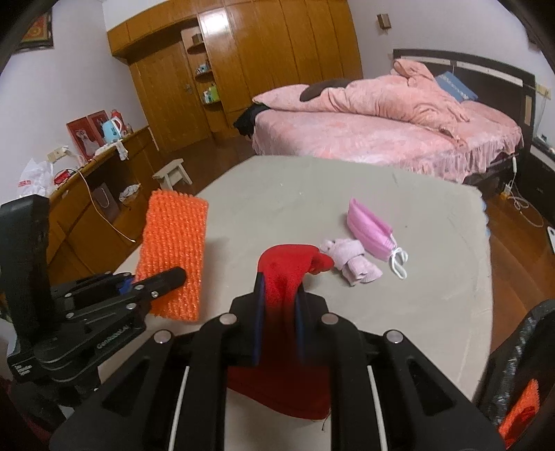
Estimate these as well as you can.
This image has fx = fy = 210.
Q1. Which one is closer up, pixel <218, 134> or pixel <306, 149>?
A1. Pixel <306, 149>

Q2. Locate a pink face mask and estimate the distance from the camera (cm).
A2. <371, 229>, 23.9 cm

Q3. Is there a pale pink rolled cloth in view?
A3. Yes

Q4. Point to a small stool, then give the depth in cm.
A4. <173, 173>, 171.0 cm

